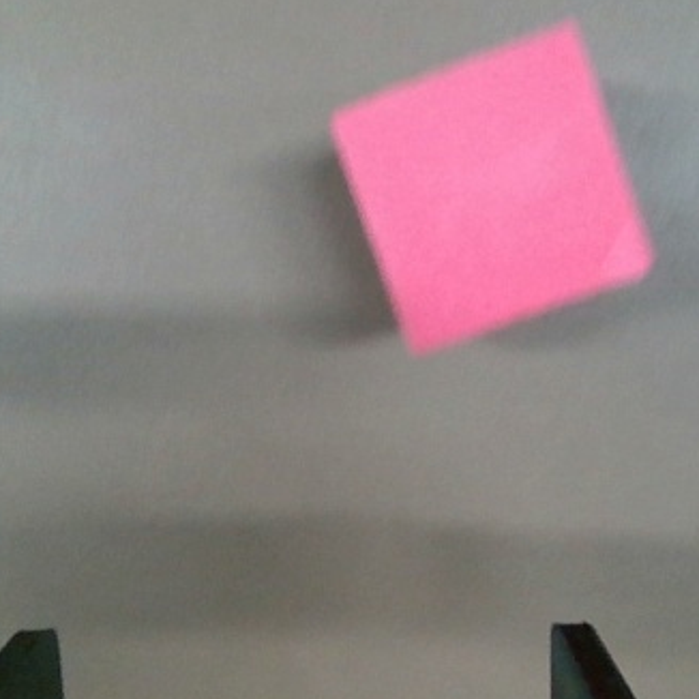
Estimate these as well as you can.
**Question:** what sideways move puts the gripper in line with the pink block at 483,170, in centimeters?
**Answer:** right by 3.9

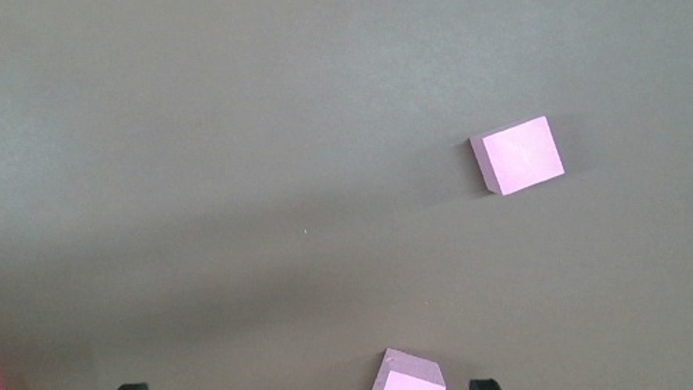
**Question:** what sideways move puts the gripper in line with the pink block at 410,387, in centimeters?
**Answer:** right by 7.7

